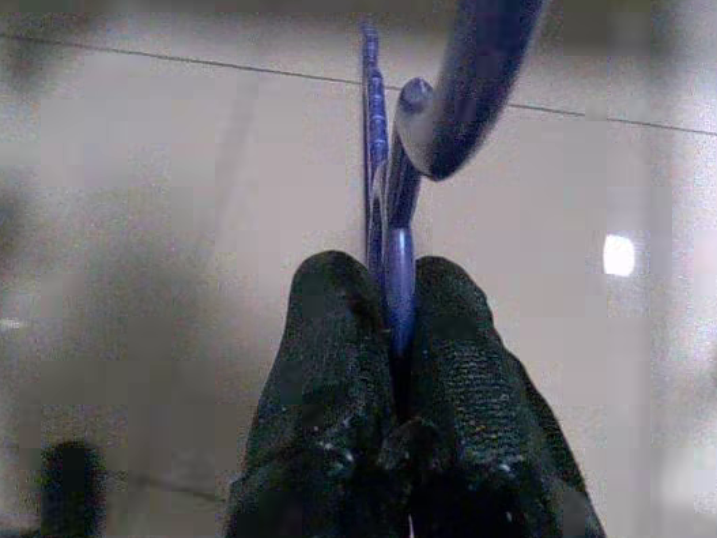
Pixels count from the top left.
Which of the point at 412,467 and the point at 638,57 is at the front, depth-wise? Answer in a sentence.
For the point at 412,467 versus the point at 638,57, closer to the camera is the point at 412,467.
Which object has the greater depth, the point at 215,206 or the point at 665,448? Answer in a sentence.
Between the point at 215,206 and the point at 665,448, the more distant from the lens is the point at 215,206.
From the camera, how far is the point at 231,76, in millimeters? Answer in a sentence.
The camera sees the point at 231,76 at a depth of 789 mm.
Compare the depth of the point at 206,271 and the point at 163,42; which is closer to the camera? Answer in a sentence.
Comparing the point at 206,271 with the point at 163,42, the nearer to the camera is the point at 206,271.
